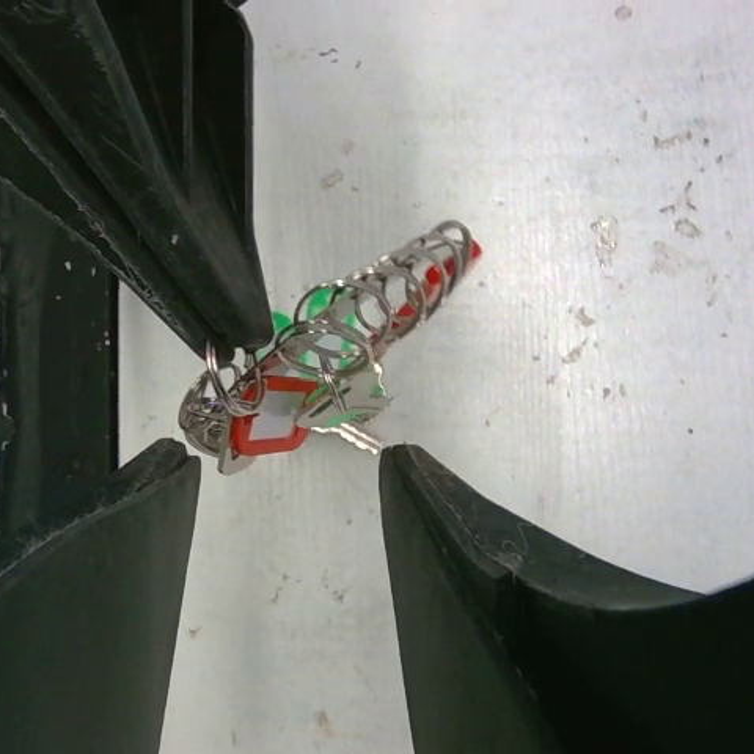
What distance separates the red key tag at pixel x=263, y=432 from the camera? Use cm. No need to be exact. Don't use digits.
seventeen centimetres
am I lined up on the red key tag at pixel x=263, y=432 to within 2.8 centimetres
yes
